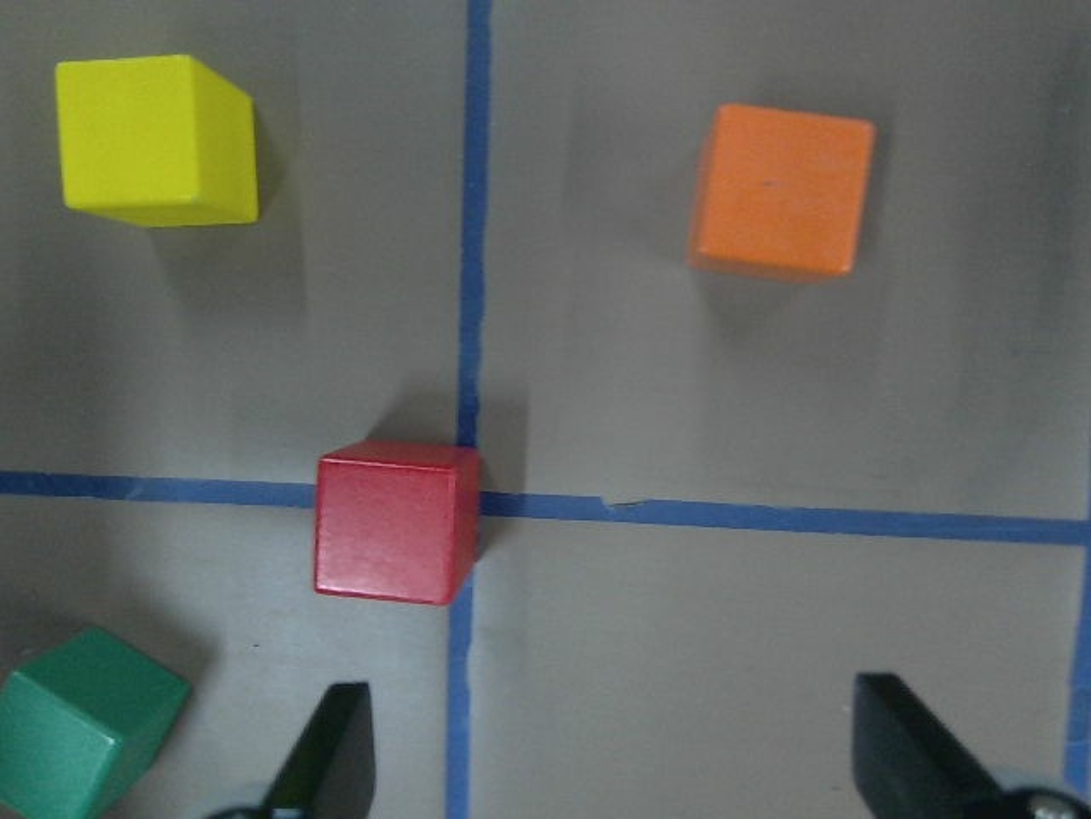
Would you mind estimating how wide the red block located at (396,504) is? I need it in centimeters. Approximately 6 cm.
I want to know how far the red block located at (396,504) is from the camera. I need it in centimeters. Looks like 27 cm.
